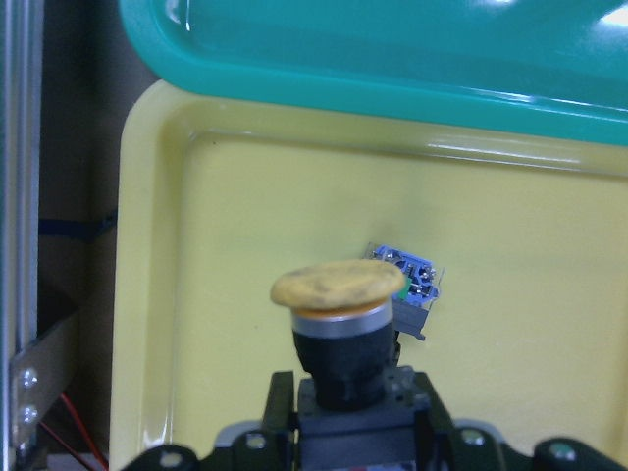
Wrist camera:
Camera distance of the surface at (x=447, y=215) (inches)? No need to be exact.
10
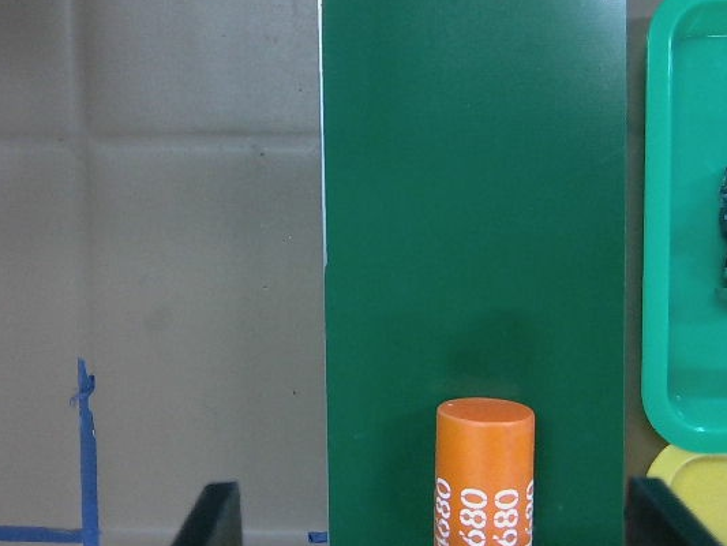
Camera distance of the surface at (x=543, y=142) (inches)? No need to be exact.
12
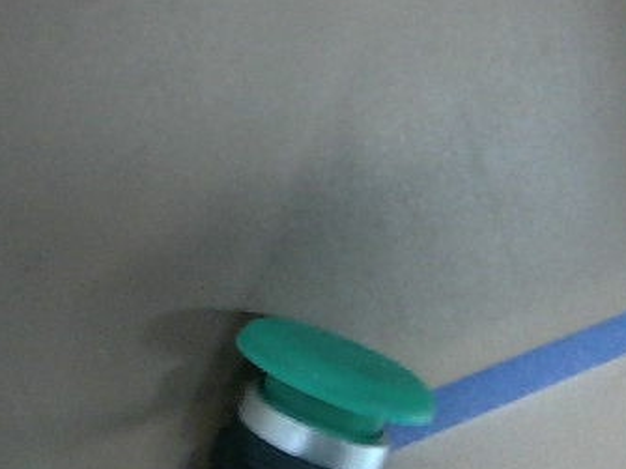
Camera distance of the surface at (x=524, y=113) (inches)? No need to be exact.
8
